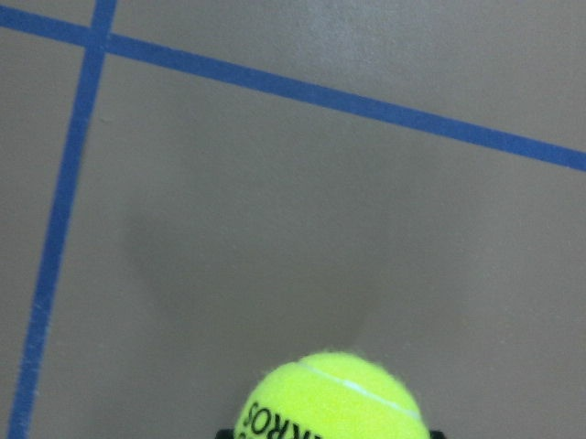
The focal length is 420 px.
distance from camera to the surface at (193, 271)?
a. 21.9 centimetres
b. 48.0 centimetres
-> a
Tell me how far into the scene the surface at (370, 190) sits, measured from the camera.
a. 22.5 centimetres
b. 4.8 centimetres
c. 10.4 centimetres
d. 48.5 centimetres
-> a
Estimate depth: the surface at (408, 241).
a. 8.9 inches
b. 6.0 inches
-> a
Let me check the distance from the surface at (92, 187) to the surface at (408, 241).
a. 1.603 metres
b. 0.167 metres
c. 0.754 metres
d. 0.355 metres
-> b
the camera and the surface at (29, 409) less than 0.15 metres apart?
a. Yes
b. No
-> b
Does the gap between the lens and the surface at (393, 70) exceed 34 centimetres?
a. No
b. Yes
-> a
